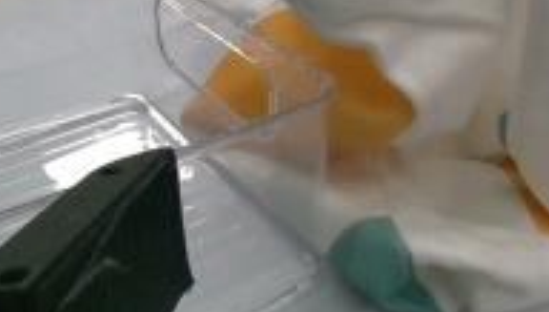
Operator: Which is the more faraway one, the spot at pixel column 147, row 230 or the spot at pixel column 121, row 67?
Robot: the spot at pixel column 121, row 67
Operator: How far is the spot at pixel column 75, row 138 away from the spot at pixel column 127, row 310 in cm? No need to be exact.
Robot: about 23 centimetres
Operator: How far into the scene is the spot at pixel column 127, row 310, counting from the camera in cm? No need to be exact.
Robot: about 8 centimetres
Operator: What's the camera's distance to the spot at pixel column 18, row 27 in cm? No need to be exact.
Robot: about 39 centimetres
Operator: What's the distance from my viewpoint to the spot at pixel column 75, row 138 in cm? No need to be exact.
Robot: about 30 centimetres
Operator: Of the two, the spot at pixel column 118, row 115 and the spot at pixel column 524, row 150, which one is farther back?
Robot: the spot at pixel column 118, row 115
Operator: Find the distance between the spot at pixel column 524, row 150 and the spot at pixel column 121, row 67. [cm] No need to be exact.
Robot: about 22 centimetres
